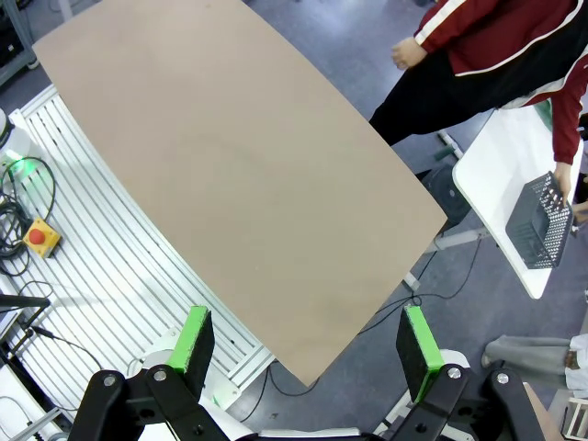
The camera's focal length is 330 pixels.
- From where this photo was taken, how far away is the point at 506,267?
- 210 centimeters.
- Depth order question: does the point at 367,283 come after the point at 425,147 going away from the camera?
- No.
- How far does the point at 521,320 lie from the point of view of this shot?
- 206 centimeters.
